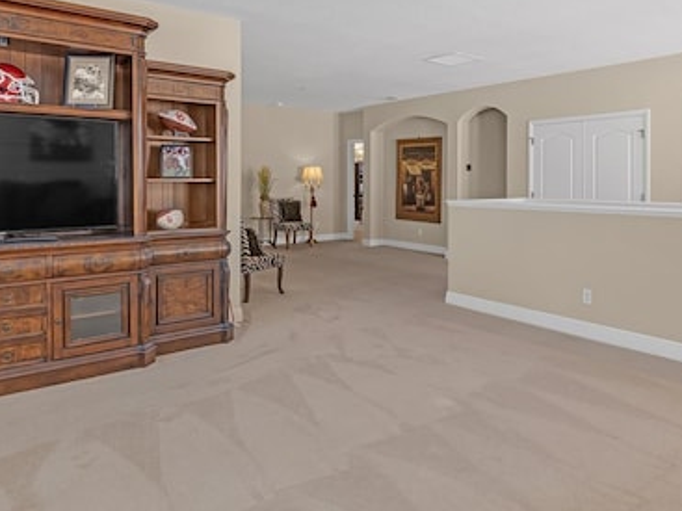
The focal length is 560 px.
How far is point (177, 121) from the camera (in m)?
4.357
